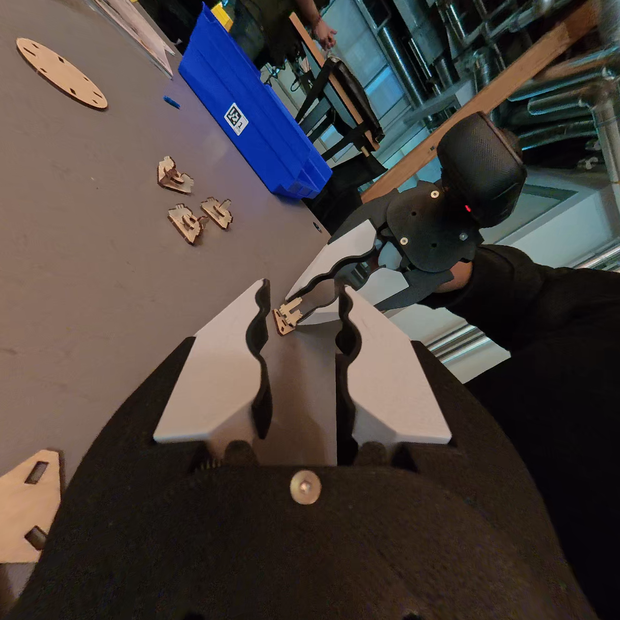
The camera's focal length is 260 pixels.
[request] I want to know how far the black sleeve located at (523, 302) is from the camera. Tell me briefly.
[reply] Close to 29.5 cm.
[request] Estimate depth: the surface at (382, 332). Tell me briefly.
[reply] Approximately 9.7 cm.
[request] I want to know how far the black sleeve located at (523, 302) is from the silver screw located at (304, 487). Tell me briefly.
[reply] approx 34.6 cm
